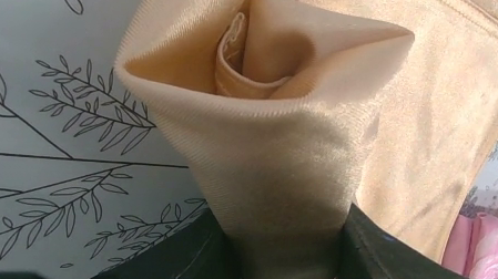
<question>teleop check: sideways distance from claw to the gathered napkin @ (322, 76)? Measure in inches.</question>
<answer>Best guess: 0.3 inches to the right.</answer>
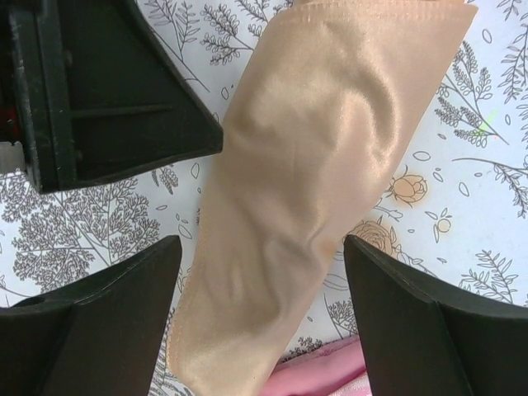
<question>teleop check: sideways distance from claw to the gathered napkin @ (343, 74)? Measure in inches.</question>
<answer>Best guess: 1.4 inches to the right.</answer>
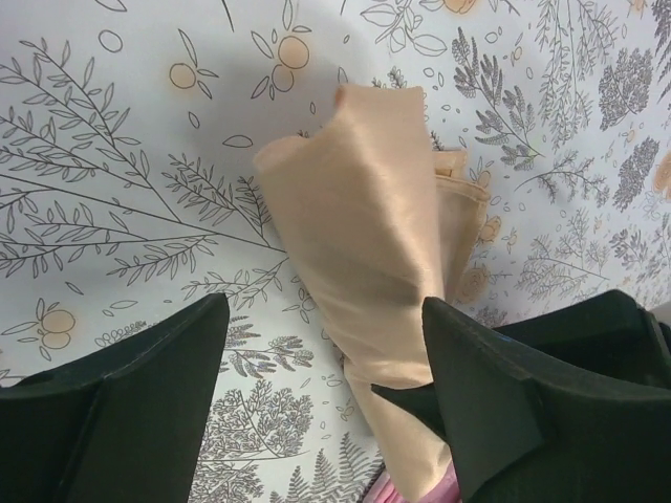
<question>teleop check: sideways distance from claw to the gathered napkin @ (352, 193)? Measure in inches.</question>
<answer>Best guess: 0.4 inches to the right.</answer>
